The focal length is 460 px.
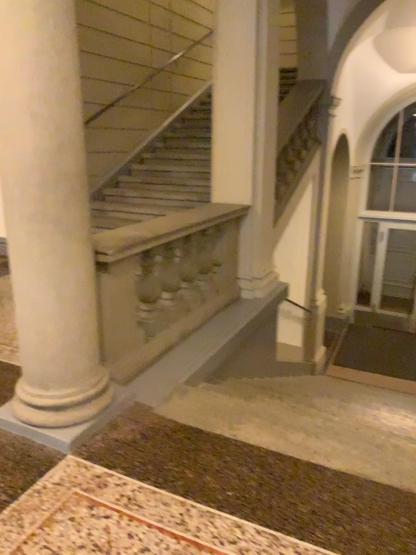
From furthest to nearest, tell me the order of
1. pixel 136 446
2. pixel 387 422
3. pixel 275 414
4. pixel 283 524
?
pixel 387 422, pixel 275 414, pixel 136 446, pixel 283 524

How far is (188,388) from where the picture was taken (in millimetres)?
2832

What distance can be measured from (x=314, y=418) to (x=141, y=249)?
4.74 feet

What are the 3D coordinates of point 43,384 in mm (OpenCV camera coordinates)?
(-817, 560, 2318)

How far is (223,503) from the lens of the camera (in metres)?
1.91

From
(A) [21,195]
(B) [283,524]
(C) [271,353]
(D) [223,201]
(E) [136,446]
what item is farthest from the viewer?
(C) [271,353]

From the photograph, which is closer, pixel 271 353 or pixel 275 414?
pixel 275 414

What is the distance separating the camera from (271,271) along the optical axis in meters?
4.69

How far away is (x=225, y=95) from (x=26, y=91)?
96.1 inches

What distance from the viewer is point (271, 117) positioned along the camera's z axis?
13.6 feet

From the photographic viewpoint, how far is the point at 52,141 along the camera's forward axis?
202cm

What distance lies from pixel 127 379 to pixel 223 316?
1299 millimetres

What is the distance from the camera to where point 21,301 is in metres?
2.20

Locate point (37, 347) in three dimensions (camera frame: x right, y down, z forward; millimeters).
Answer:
(-831, 368, 2268)

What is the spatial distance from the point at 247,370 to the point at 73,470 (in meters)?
2.55

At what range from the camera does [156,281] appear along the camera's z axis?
10.6ft

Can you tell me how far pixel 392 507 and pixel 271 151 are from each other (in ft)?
10.2

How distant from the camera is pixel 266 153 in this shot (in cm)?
420

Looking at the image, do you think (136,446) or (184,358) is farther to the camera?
(184,358)

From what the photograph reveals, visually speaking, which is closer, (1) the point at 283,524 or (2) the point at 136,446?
(1) the point at 283,524

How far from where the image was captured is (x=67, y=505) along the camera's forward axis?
1895 millimetres

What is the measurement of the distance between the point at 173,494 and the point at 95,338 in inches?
39.0

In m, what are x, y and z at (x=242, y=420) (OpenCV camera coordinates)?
(0.19, 0.78, 2.44)
